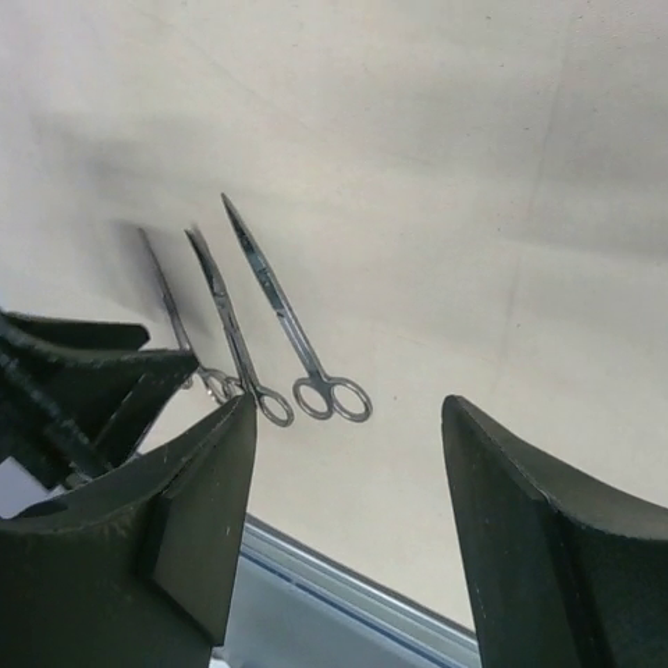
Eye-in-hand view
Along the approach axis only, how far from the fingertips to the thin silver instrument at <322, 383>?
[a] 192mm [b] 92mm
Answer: [b] 92mm
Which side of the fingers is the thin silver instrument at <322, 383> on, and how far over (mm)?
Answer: 16mm to the left
